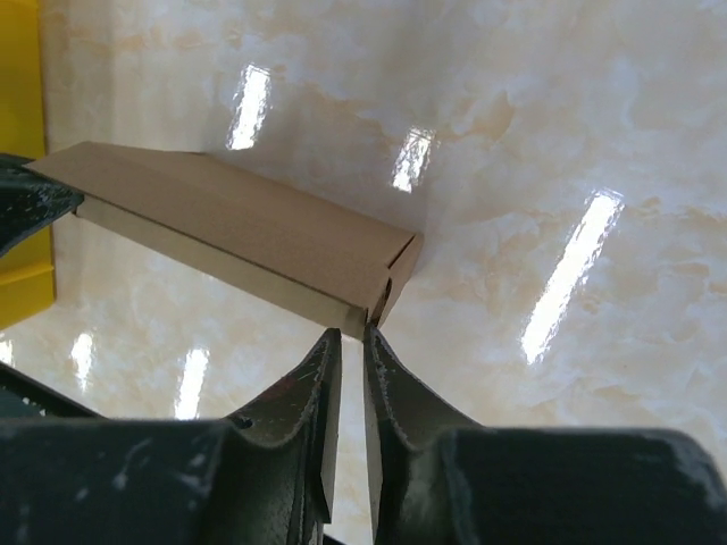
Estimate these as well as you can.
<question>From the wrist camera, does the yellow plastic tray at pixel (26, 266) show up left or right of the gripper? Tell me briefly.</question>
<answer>Going by the photo, left.</answer>
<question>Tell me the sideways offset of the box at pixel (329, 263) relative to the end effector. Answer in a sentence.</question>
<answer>It comes to 0.7 cm left.</answer>
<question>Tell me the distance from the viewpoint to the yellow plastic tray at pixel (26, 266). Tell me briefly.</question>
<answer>Roughly 27.1 cm from the viewpoint.</answer>
